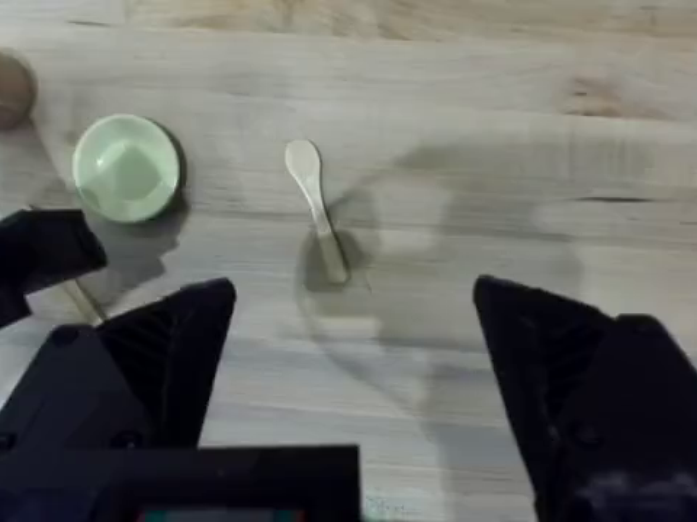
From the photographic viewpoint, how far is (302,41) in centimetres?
38.2

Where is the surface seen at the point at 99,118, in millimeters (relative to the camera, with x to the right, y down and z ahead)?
(-187, -108, 397)

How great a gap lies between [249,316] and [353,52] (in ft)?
0.69

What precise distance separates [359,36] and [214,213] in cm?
16.8

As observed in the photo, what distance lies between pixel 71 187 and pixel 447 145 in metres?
0.29

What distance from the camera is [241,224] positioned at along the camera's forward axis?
0.40 m

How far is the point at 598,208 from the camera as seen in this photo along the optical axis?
15.21 inches

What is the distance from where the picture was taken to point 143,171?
0.40 m

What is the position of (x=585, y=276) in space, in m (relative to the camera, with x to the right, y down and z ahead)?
(0.175, 0.011, 0.393)

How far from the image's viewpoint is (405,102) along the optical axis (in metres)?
0.38

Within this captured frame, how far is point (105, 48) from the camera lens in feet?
1.28

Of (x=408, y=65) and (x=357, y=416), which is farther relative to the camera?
(x=357, y=416)

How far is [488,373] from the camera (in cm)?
40.5

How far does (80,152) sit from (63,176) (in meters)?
0.03

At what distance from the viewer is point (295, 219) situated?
399 mm

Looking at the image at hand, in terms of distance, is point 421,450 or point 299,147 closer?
point 299,147

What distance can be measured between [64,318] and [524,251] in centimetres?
35.9

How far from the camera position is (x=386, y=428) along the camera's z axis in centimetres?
41.6

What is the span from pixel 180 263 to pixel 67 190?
0.10 m

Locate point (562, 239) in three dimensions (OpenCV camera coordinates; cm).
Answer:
(15.7, -1.6, 39.0)

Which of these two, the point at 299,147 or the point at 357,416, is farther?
the point at 357,416
